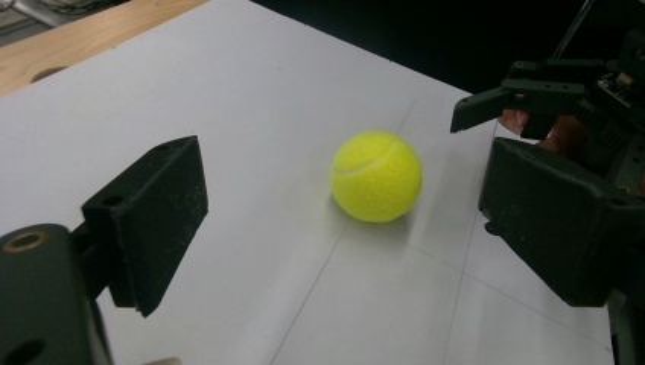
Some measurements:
Which is closer to the camera if you compare point <388, 98> and point <419, 60>?
Answer: point <388, 98>
Which is closer to the camera if you compare point <414, 79> and point <335, 219>?
Answer: point <335, 219>
Which is closer to the camera if you compare point <259, 318> and point <225, 192>?
Answer: point <259, 318>
How far from the camera would you say point <511, 333> is? In inches, please. Number only.
Answer: 8.7
Taking depth into account, what's the distance between point <259, 318> and point <419, 60>? In inches, please. Number only.
Answer: 35.0
